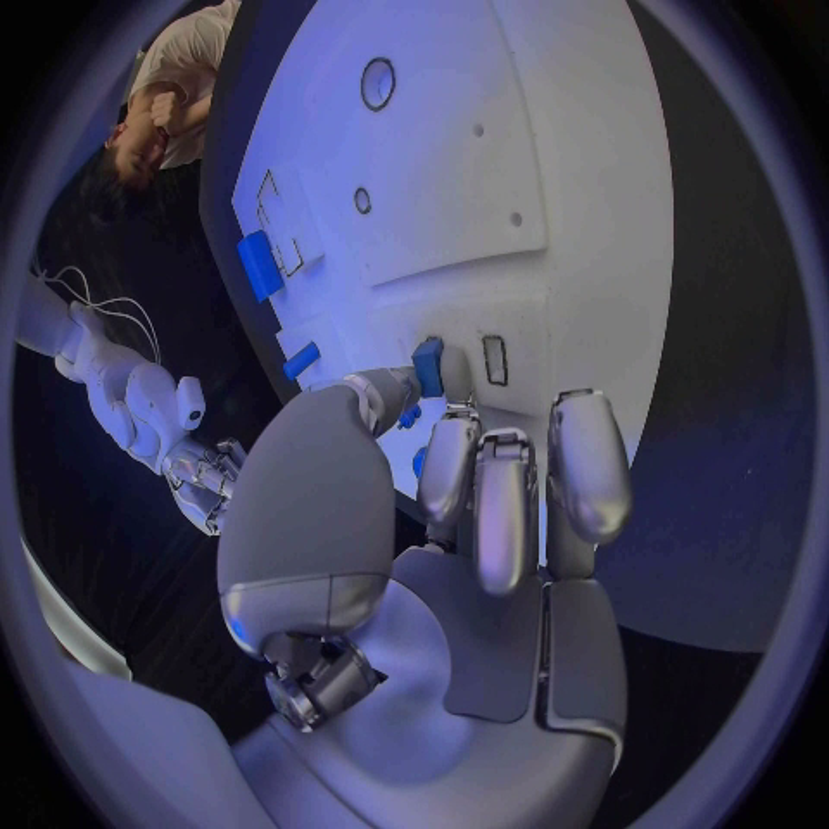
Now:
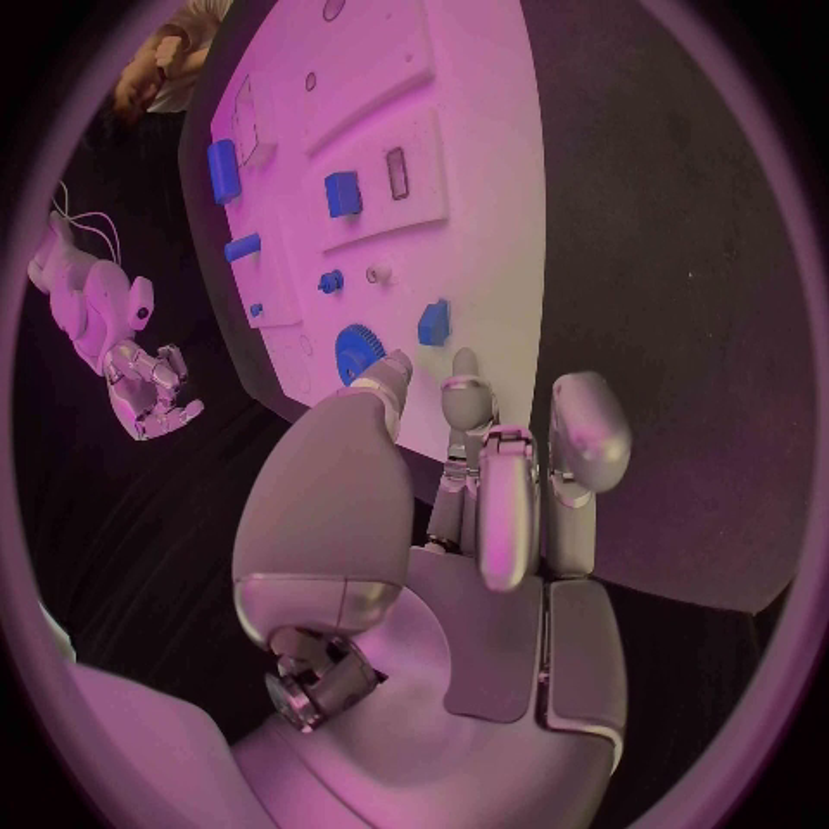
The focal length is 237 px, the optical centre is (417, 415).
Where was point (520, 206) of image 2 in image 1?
[619, 419]
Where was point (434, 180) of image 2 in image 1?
[538, 382]
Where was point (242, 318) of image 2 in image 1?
[296, 384]
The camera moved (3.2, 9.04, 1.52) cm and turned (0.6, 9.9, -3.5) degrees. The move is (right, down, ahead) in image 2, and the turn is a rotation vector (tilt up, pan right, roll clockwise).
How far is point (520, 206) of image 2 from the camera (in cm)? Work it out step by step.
Match in image 1: (619, 419)
Lens distortion: too large to triangulate
Depth ≈ 9.2 cm
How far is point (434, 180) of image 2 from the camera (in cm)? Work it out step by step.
Match in image 1: (538, 382)
Lens distortion: too large to triangulate
Depth ≈ 10.1 cm
